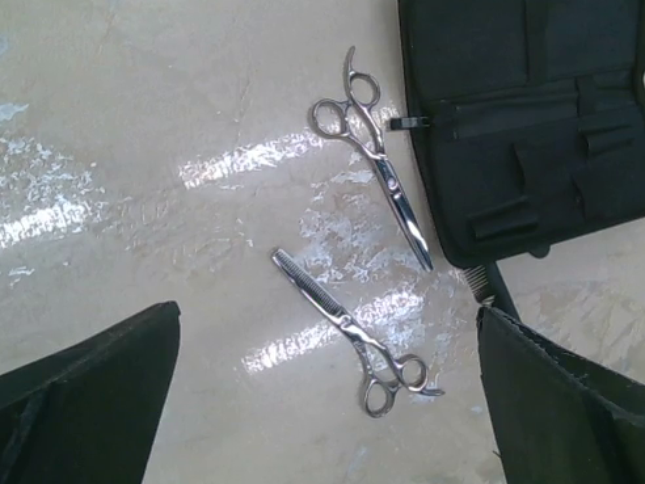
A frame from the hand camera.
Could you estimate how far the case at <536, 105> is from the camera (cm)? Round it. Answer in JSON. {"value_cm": 38}
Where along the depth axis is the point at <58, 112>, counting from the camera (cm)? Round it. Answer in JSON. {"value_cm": 31}
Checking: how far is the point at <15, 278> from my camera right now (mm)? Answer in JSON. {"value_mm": 313}
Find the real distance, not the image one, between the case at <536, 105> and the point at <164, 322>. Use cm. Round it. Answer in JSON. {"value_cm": 34}
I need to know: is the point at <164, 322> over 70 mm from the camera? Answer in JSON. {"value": true}
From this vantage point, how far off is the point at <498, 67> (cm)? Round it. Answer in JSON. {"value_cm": 37}
